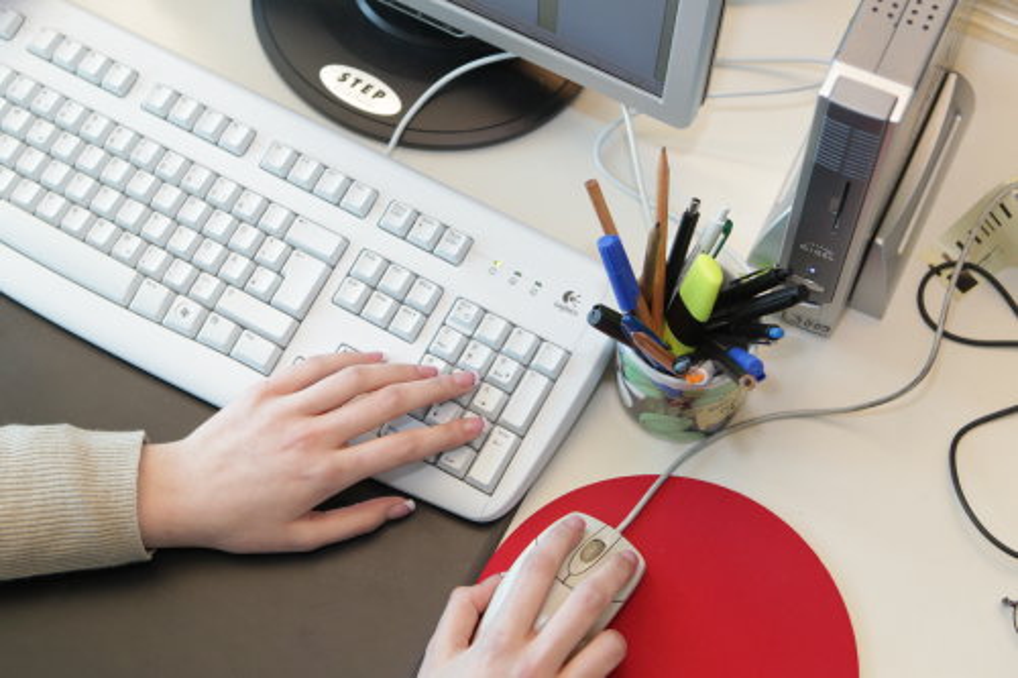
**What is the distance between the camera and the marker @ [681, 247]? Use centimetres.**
about 96.9 cm

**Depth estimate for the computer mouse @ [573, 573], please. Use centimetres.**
about 95.7 cm

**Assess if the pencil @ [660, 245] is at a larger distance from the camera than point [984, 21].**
nope

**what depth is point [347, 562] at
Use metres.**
about 0.988 m

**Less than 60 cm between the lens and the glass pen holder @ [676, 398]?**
nope

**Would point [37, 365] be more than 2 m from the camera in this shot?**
nope

